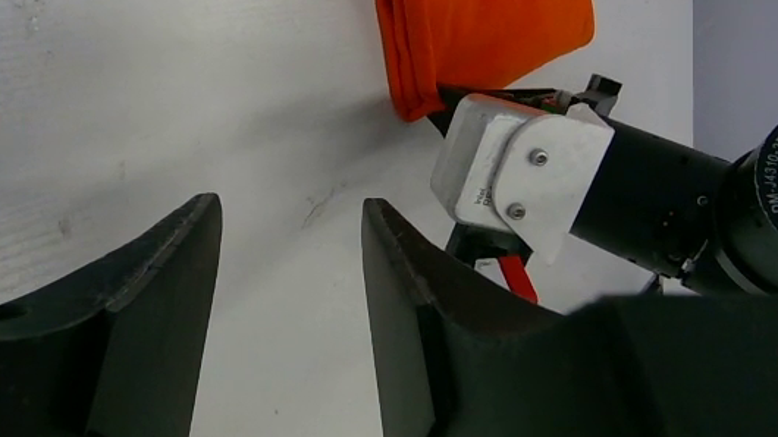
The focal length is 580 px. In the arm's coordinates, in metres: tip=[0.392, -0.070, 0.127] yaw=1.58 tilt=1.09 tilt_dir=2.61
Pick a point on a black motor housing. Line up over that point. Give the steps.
Black motor housing: pixel (670, 191)
Where the gripper would land: (111, 181)
Gap right in the image ≈ 0.161 m
Gap up in the image ≈ -0.003 m
Image right, in the arm's axes = (cos(yaw), sin(yaw)) = (cos(1.58), sin(1.58)) = (-0.009, 1.000)
Image up, in the arm's axes = (-sin(yaw), cos(yaw)) = (-1.000, -0.009)
Move = gap right * image right + gap up * image up = 0.161 * (-0.009, 1.000) + (-0.003) * (-1.000, -0.009) = (0.002, 0.161) m
Goal = tip + move = (0.392, -0.070) + (0.002, 0.161) = (0.394, 0.091) m
Length of the move = sqrt(0.002^2 + 0.161^2) = 0.161 m
Lined up before moving (within 0.02 m)? 0.161 >= 0.02, so no
